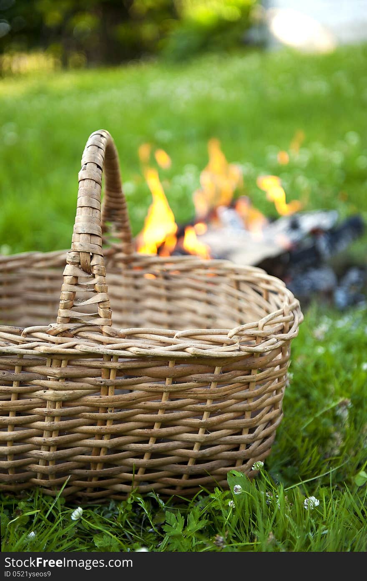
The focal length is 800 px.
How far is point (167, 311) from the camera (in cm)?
118.0
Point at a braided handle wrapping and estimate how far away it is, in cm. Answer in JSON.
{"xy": [91, 233], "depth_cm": 82.8}
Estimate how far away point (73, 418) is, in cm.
82.6
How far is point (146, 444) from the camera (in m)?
0.83
